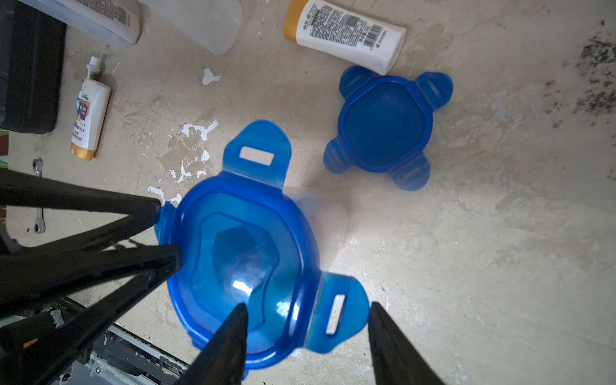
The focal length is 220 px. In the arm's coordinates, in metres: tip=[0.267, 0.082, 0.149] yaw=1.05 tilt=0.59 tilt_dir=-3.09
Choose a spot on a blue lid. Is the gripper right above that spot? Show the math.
Blue lid: at (379, 142)
Where the gripper would land: (307, 315)
Offset right in the image ≈ 0.027 m
Offset up in the image ≈ 0.098 m
Image right, in the arm's axes = (cos(yaw), sin(yaw)) = (cos(1.05), sin(1.05)) = (0.498, 0.867)
Image up, in the arm's axes = (-sin(yaw), cos(yaw)) = (-0.867, 0.498)
Move = offset right · image right + offset up · image up = 0.027 · (0.498, 0.867) + 0.098 · (-0.867, 0.498) = (-0.072, 0.072) m
New position = tip + move = (0.267, 0.082) + (-0.072, 0.072) = (0.195, 0.154) m
Length of the move = √((-0.072)² + 0.072²) = 0.102 m
Lined up (within 0.02 m)? 0.102 ≥ 0.02, so no
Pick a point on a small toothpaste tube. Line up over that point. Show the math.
Small toothpaste tube: at (360, 39)
Where the gripper would land: (307, 315)
Offset right in the image ≈ 0.011 m
Offset up in the image ≈ 0.180 m
Image right, in the arm's axes = (cos(yaw), sin(yaw)) = (cos(1.05), sin(1.05)) = (0.498, 0.867)
Image up, in the arm's axes = (-sin(yaw), cos(yaw)) = (-0.867, 0.498)
Move = offset right · image right + offset up · image up = 0.011 · (0.498, 0.867) + 0.180 · (-0.867, 0.498) = (-0.151, 0.099) m
New position = tip + move = (0.267, 0.082) + (-0.151, 0.099) = (0.116, 0.181) m
Length of the move = √((-0.151)² + 0.099²) = 0.181 m
Lined up before moving (within 0.02 m)? 0.181 ≥ 0.02, so no
